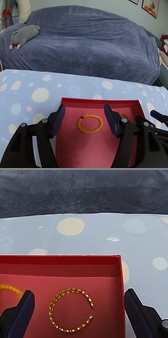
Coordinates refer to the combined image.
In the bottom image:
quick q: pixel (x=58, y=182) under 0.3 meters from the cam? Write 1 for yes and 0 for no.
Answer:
0
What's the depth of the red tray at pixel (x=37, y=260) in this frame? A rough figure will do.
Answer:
20 centimeters
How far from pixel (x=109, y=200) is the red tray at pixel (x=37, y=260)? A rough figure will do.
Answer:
56 centimeters
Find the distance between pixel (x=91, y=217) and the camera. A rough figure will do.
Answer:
30 centimeters
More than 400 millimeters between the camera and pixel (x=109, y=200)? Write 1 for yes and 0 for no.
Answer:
1
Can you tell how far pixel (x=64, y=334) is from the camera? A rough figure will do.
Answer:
17 centimeters
